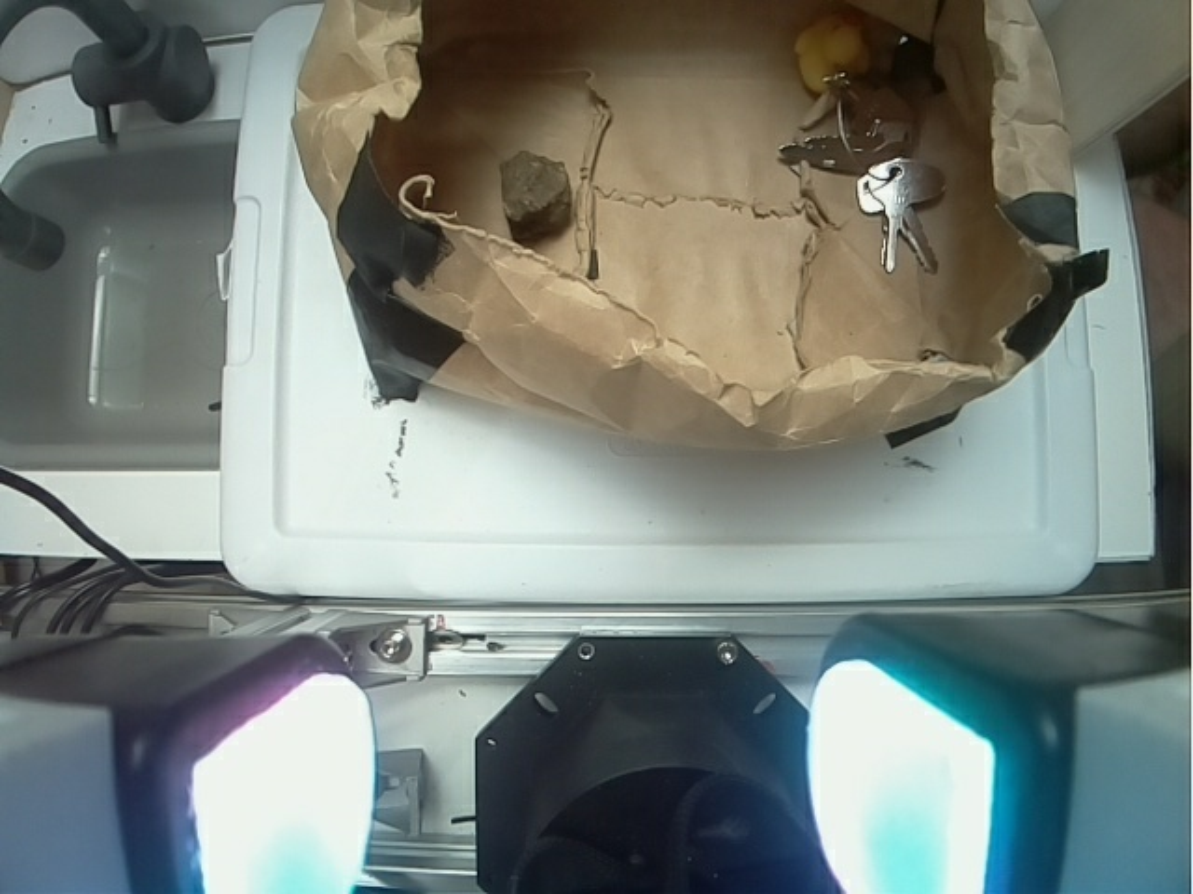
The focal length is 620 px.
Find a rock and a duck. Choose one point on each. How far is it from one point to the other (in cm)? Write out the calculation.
Rock: pixel (537, 196), depth ≈ 26.1 cm
Duck: pixel (834, 45), depth ≈ 26.2 cm
Offset in the image plane ≈ 15.2 cm
Depth offset = 26.2 - 26.1 = 0.1 cm
Straight-line distance = √(offset in the image plane² + depth offset²) = √(15.2² + 0.1²) = 15.2 cm
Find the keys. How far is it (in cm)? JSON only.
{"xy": [891, 194], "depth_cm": 27.9}
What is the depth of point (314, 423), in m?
0.288
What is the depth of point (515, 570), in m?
0.280
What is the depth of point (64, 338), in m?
0.311
